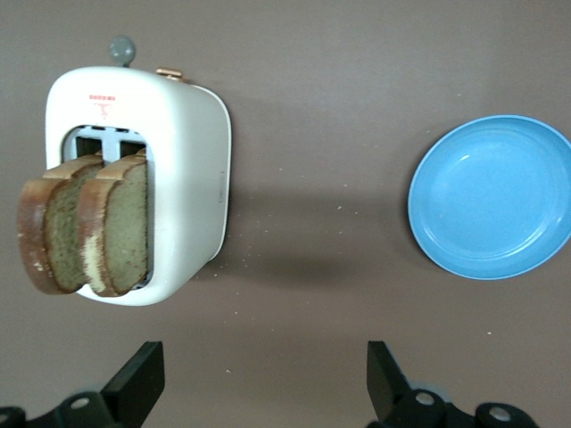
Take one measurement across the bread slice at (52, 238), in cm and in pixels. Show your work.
True span ≈ 10.3 cm
Edge pixels: (45, 292), (63, 163)
Span in pixels = √((63 − 45)² + (292 − 163)²) = 130 px
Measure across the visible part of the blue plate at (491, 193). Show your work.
True span ≈ 19.8 cm
Edge pixels: (489, 117), (489, 279)
Span in pixels = 279 − 117 = 162 px
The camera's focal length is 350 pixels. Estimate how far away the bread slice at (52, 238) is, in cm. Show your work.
Depth = focal length × true span ÷ span in pixels = 350 × 10.3 ÷ 130 = 27.7 cm
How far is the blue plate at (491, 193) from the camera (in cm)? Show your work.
Depth = focal length × true span ÷ span in pixels = 350 × 19.8 ÷ 162 = 42.8 cm
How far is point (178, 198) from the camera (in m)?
0.31
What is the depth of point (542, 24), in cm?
38.3
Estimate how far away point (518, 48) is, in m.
0.39
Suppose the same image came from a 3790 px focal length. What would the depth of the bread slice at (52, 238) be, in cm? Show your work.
Depth = focal length × true span ÷ span in pixels = 3790 × 10.3 ÷ 130 = 300.3 cm
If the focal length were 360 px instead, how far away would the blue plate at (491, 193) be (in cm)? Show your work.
Depth = focal length × true span ÷ span in pixels = 360 × 19.8 ÷ 162 = 44.0 cm
